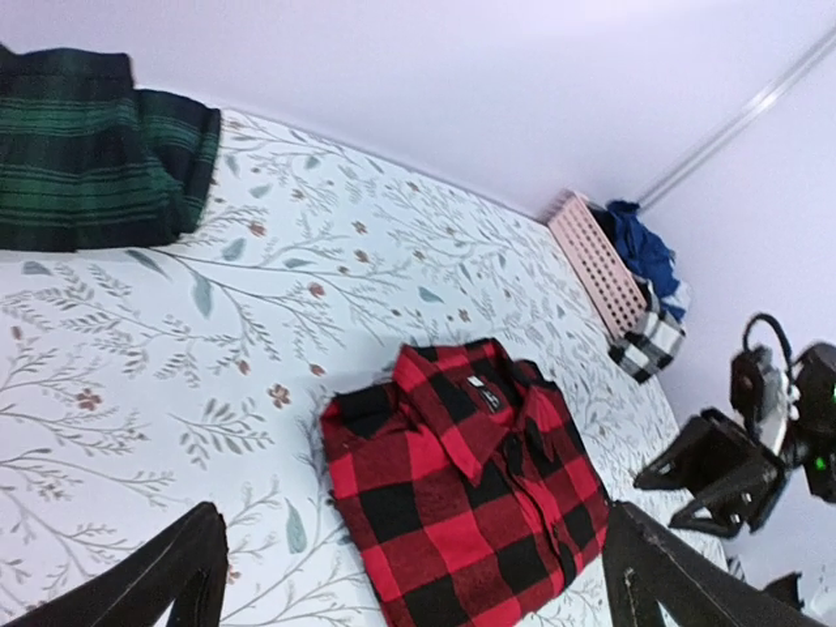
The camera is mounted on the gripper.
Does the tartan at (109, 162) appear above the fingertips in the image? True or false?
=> True
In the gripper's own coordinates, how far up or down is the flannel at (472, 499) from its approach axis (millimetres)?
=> Down 165 mm
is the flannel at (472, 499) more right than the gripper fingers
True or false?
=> True
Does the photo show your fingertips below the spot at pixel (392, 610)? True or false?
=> False
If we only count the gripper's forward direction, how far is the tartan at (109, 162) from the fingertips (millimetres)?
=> 191 mm
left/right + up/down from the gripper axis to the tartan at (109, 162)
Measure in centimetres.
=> Left 20.2 cm / up 7.2 cm
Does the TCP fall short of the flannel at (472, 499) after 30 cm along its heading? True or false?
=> False
